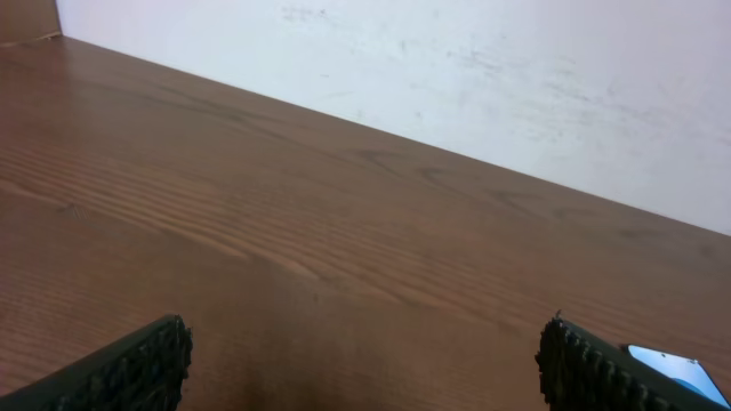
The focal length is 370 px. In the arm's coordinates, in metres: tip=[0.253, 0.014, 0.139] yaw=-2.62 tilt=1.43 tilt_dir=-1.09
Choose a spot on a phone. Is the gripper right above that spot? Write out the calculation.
Phone: pixel (681, 369)
Spot straight below the gripper: below the image
Error right in the image ≈ 0.324 m
Error up in the image ≈ 0.129 m
Image right, in the arm's axes = (cos(yaw), sin(yaw)) = (cos(-2.62), sin(-2.62)) = (-0.867, -0.498)
Image up, in the arm's axes = (-sin(yaw), cos(yaw)) = (0.498, -0.867)
Move = error right * image right + error up * image up = 0.324 * (-0.867, -0.498) + 0.129 * (0.498, -0.867) = (-0.217, -0.273) m
New position = tip + move = (0.253, 0.014) + (-0.217, -0.273) = (0.036, -0.259) m
Length of the move = sqrt((-0.217)^2 + (-0.273)^2) = 0.349 m
Lined up (within 0.02 m)? 0.349 >= 0.02, so no
